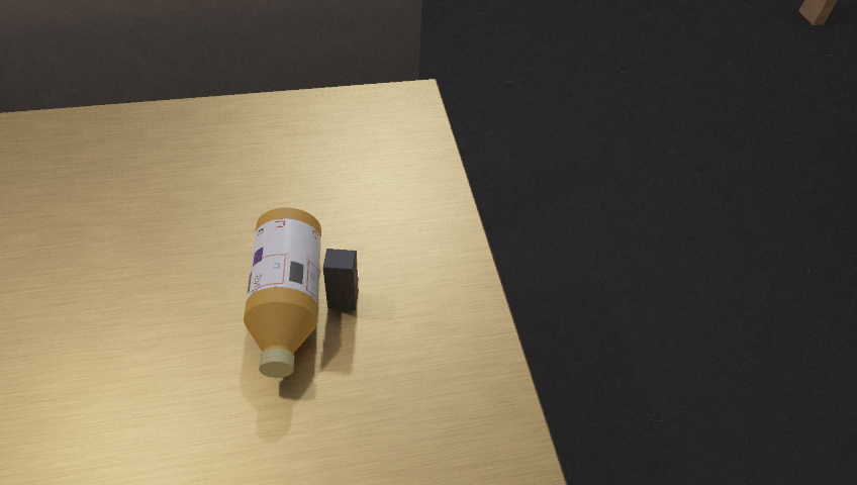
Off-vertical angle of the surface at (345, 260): 90°
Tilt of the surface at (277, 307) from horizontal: 32°
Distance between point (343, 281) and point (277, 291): 6.4 centimetres
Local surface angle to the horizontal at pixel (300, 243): 31°
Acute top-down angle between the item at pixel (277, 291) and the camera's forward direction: 7°
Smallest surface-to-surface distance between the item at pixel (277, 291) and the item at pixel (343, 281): 0.7 centimetres
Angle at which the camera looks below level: 51°
